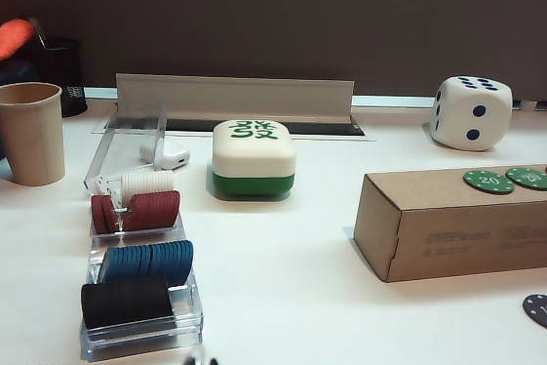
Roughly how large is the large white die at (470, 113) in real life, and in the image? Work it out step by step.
Physical size ≈ 10.0 cm
Edges: (466, 150), (476, 77)
Size in pixels = √((476 − 466)² + (150 − 77)²) = 74 px
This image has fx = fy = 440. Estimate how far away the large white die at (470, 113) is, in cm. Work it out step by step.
Depth = focal length × physical size / size in pixels = 440 × 10.0 / 74 = 59.5 cm
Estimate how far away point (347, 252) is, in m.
0.39
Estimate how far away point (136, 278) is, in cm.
29.4
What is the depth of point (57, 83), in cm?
64.8
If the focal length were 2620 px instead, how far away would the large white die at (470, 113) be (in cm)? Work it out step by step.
Depth = focal length × physical size / size in pixels = 2620 × 10.0 / 74 = 354.1 cm
